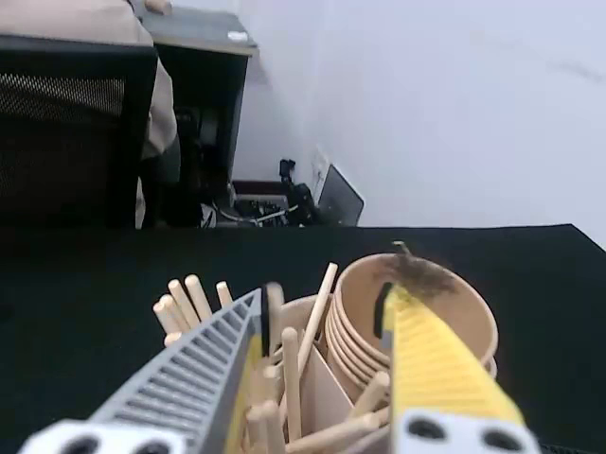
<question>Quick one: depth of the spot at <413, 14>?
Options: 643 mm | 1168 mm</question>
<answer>1168 mm</answer>
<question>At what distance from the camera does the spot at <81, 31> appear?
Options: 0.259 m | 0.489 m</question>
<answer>0.489 m</answer>
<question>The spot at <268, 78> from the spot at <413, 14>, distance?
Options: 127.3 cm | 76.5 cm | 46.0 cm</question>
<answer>76.5 cm</answer>
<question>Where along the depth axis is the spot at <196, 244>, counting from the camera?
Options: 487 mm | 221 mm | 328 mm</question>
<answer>487 mm</answer>
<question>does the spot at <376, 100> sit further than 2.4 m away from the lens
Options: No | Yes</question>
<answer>No</answer>
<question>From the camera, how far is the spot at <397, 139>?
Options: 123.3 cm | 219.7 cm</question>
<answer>123.3 cm</answer>
